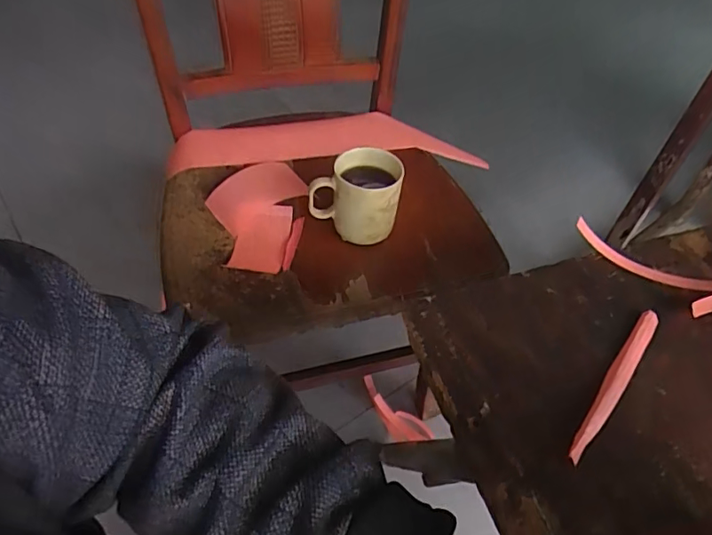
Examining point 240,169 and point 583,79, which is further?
point 583,79

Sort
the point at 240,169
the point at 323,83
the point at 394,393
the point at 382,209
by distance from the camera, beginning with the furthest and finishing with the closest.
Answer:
1. the point at 394,393
2. the point at 323,83
3. the point at 240,169
4. the point at 382,209

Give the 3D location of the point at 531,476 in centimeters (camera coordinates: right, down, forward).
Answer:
(11.3, 13.5, 34.3)

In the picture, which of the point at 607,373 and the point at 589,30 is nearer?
the point at 607,373

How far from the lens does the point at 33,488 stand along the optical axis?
241mm

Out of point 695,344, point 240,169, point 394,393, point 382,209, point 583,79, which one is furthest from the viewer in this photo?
point 583,79

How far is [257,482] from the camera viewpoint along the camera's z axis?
11.11 inches

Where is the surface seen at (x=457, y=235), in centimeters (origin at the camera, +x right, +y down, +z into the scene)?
(14.6, -4.6, 76.1)

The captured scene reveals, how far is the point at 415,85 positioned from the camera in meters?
0.935

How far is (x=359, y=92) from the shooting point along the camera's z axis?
0.889 metres

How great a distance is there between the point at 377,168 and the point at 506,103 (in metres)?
0.581

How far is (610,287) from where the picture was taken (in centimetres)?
44.9

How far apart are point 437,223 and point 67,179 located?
1.067 metres

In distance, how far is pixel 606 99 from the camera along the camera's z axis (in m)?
1.269

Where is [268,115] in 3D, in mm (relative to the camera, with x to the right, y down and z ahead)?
(-149, -257, 903)

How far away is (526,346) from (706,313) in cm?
15.4

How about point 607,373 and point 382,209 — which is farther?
point 382,209

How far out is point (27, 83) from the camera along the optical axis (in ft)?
4.046

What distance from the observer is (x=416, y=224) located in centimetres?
74.1

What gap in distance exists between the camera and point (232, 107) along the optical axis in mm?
879

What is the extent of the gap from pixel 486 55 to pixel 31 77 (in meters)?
1.008

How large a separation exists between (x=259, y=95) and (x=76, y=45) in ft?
1.473

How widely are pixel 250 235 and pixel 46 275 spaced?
468 mm
